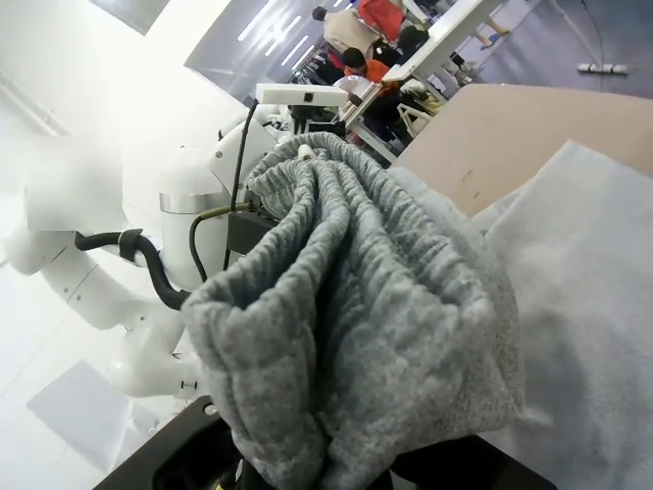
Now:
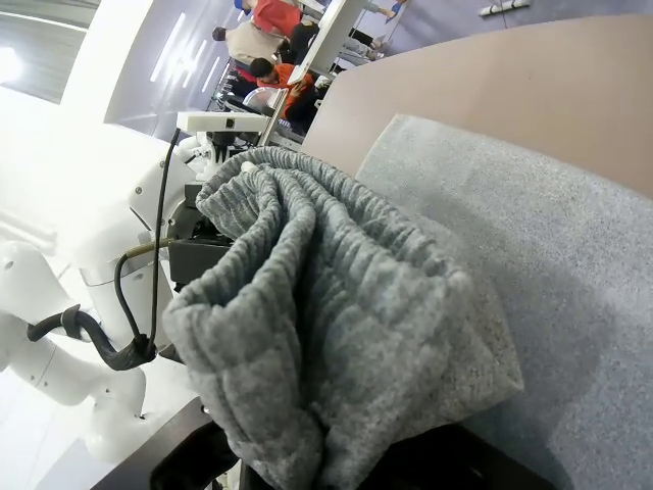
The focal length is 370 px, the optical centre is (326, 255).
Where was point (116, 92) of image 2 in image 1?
[204, 40]
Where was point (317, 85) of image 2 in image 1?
[403, 90]
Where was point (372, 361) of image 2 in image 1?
moved
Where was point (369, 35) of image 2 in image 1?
[462, 57]
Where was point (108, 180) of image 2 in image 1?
[172, 122]
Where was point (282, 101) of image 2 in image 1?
[372, 94]
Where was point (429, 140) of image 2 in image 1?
[601, 169]
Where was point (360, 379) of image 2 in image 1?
moved
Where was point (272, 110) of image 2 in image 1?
[360, 100]
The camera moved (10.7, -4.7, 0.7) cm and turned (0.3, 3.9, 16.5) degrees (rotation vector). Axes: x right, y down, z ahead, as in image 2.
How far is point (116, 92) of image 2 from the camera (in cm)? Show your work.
In image 1: (204, 40)
Lens distortion: too large to triangulate
Depth by eye ~ 335.1 cm
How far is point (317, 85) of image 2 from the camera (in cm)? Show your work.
In image 1: (403, 90)
Lens distortion: too large to triangulate
Depth by eye ~ 295.2 cm
